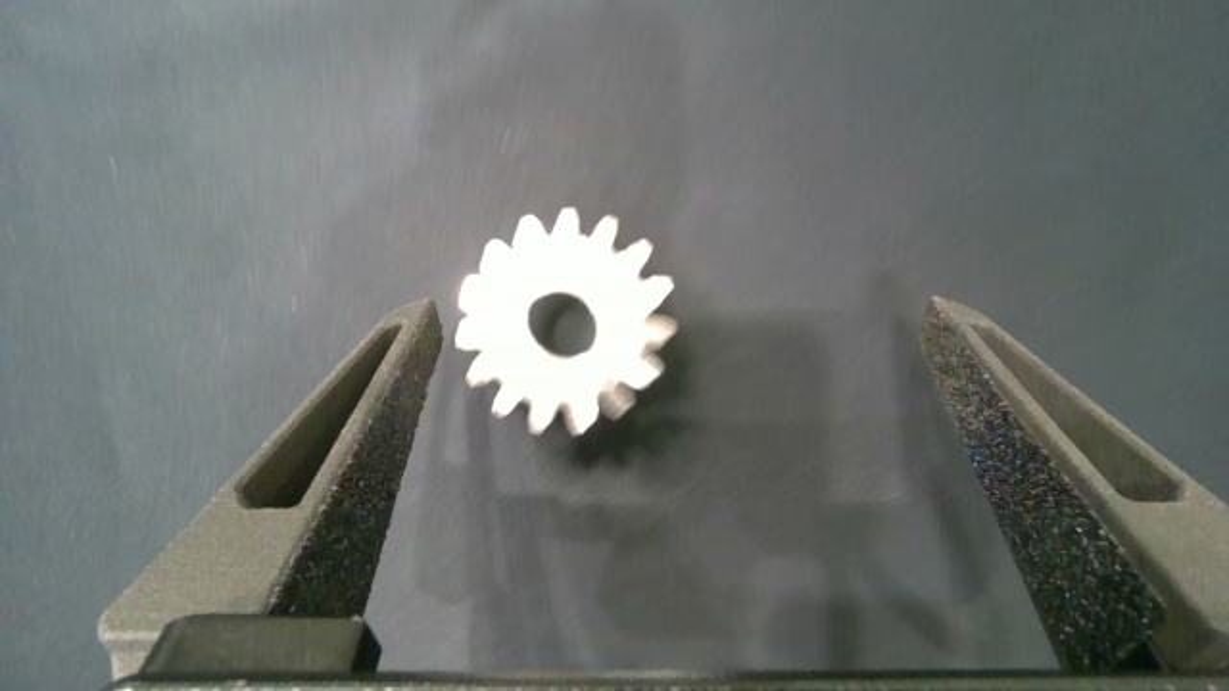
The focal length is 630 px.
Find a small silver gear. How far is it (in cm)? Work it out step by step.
Position in the image: (565, 262)
Opposite edges: (466, 316), (675, 326)
Size in pixels = √((675 - 466)² + (326 - 316)²) = 209 px
True size ≈ 4.1 cm
Depth = focal length · true size / size in pixels = 630 · 4.1 / 209 = 12.4 cm
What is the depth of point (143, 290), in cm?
15.1
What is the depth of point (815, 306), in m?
0.15
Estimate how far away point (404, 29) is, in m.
0.15
